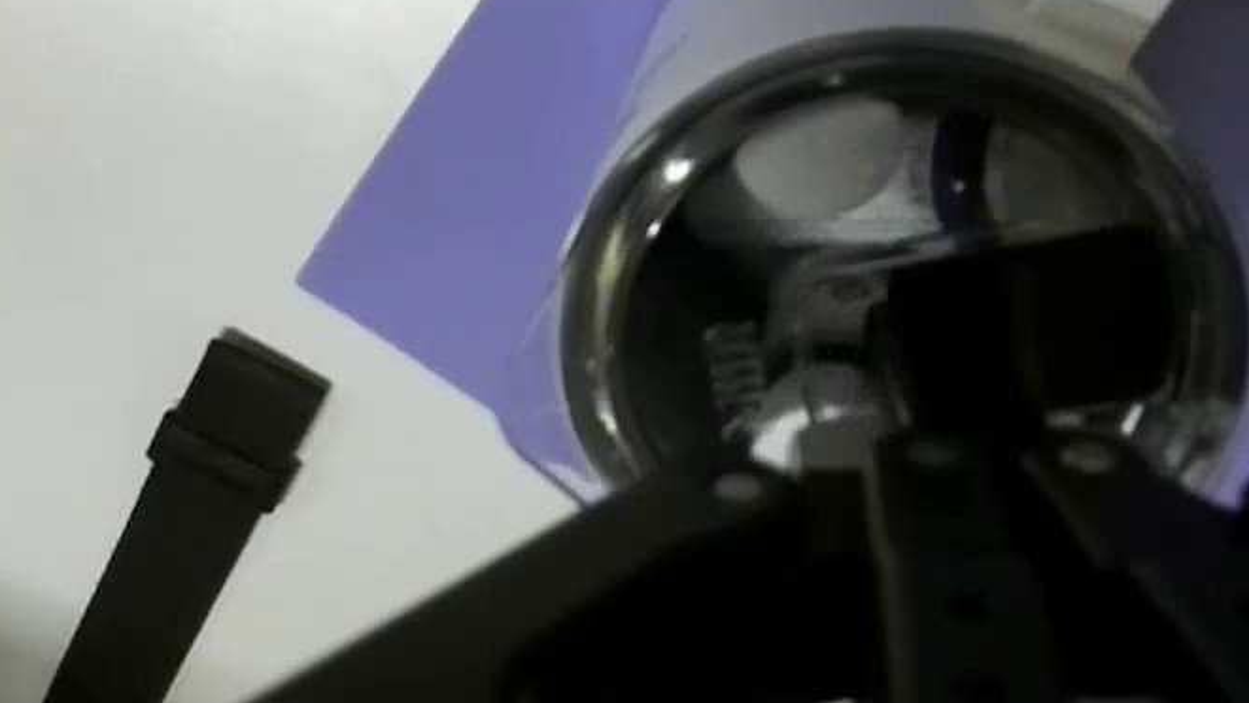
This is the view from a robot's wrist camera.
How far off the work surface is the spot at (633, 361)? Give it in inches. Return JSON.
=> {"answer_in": 3.9}
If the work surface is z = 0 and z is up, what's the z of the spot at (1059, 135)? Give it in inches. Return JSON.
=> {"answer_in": 3.8}
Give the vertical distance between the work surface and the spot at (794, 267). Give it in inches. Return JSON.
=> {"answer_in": 3.7}
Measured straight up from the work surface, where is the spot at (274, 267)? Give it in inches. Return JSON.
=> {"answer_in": 0.0}
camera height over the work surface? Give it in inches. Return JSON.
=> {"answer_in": 9.9}
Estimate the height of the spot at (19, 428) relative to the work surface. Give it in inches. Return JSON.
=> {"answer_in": 0.0}
